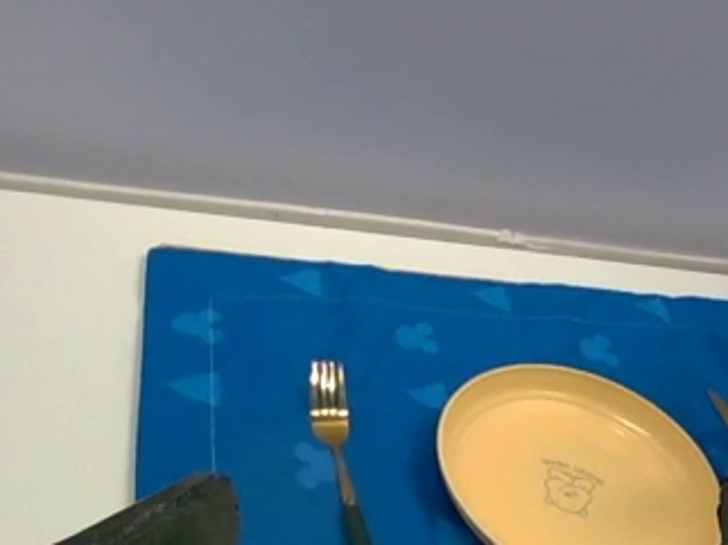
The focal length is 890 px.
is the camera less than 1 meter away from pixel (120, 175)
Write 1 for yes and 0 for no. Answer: 1
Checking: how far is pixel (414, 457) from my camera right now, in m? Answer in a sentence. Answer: Seen from the camera, pixel (414, 457) lies at a depth of 0.561 meters.
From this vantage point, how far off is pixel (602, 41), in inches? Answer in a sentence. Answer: Relative to the camera, pixel (602, 41) sits at a depth of 27.7 inches.
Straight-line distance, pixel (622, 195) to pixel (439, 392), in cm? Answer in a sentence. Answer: The actual distance between pixel (622, 195) and pixel (439, 392) is close to 30.5 centimeters.
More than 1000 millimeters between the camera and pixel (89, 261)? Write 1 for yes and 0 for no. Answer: 0
